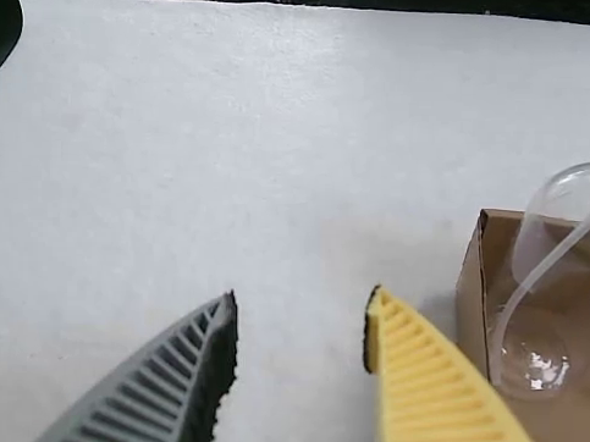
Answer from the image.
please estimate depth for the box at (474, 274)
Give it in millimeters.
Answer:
225 millimeters.
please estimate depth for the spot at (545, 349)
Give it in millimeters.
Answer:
220 millimeters.
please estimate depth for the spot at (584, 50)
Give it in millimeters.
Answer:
420 millimeters.
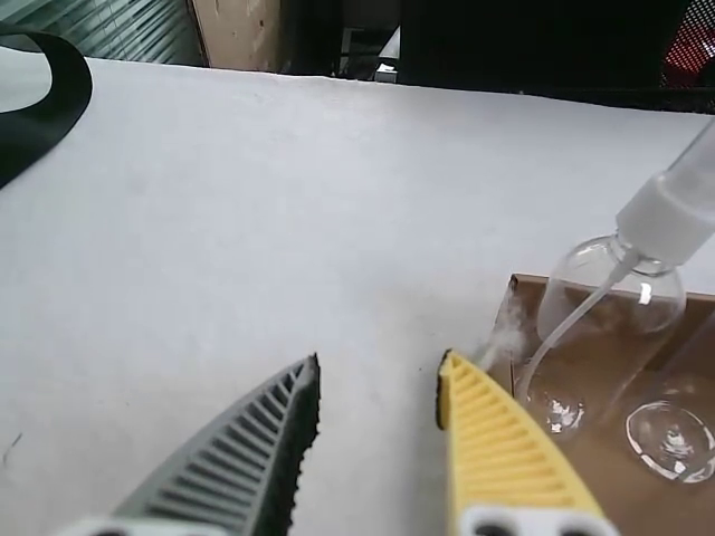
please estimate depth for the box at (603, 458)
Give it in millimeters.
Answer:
233 millimeters.
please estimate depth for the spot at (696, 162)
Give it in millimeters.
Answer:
132 millimeters.
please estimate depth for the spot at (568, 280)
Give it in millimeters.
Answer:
180 millimeters.
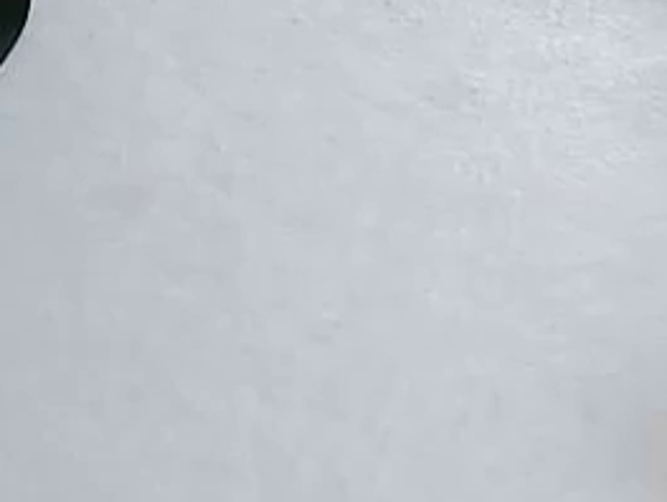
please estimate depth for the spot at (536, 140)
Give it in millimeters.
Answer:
393 millimeters.
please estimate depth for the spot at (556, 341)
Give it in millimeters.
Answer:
318 millimeters.
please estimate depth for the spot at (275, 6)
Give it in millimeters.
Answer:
483 millimeters.
